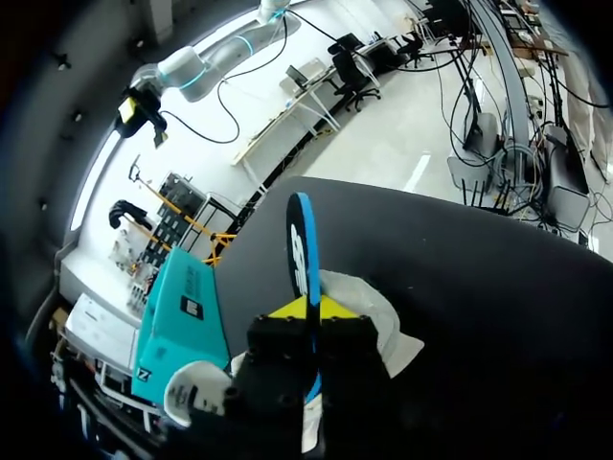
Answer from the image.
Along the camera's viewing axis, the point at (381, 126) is 198 centimetres out.
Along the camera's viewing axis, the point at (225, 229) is 299 centimetres out.
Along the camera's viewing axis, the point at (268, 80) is 254 centimetres out.
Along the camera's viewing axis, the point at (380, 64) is 279 centimetres out.
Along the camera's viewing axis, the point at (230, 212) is 280 centimetres out.
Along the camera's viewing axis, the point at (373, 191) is 32 centimetres out.
